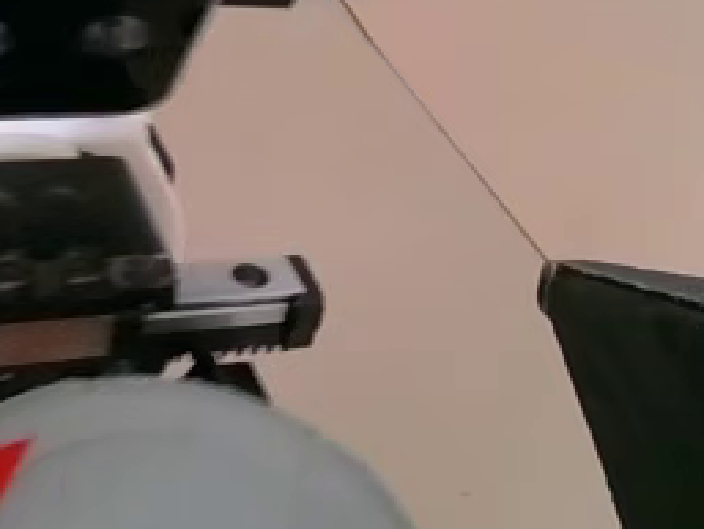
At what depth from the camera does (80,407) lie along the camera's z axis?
110 mm

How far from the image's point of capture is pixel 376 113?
1.854 feet

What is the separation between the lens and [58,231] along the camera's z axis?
0.481 ft

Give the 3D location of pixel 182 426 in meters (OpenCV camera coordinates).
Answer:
(-0.017, 0.016, 0.108)

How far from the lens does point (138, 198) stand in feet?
0.512

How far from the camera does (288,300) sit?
16.2cm

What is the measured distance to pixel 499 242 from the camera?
49.6 centimetres

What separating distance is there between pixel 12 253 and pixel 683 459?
88 mm

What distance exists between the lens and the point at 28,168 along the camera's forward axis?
15.3 cm

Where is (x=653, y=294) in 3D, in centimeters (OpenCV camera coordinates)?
(2.3, 0.2, 9.2)

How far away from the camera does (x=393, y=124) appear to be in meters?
0.561

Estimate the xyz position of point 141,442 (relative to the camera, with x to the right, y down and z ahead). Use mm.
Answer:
(-20, 17, 105)

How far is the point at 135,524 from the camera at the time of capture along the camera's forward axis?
9.7cm
